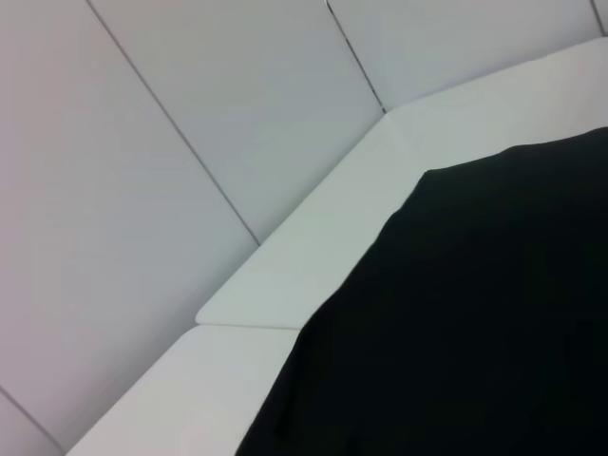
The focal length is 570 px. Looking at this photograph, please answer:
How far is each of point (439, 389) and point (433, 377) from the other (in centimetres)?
1.4

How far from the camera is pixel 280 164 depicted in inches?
37.93

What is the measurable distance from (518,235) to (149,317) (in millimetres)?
520

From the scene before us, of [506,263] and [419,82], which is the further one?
[419,82]

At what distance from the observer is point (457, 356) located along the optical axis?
45.0 centimetres

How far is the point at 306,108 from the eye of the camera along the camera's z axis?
1000 mm

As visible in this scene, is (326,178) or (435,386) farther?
(326,178)

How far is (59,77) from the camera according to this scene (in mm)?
746

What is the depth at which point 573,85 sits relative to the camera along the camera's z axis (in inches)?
29.62

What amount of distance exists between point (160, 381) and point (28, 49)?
1.452 ft

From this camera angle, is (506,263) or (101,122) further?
(101,122)

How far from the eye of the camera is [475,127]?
81.3 cm

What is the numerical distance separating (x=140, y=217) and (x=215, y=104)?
212 millimetres

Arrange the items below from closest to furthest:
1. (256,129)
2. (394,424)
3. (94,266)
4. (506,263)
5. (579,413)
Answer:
(579,413), (394,424), (506,263), (94,266), (256,129)

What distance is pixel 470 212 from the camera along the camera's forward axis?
62.0 centimetres

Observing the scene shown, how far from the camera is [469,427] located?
38.8cm

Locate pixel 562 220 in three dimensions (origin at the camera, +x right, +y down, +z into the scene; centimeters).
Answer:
(22.5, -0.8, 51.7)

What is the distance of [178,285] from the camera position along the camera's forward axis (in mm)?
846

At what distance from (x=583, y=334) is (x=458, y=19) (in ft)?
2.169

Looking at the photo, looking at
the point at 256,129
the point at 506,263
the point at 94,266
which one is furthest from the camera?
the point at 256,129

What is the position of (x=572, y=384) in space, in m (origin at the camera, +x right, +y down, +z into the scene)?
(0.168, 0.099, 0.371)

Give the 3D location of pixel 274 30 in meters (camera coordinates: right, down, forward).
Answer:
(-0.059, -0.330, 0.958)

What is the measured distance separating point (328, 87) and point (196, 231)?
36.6 centimetres
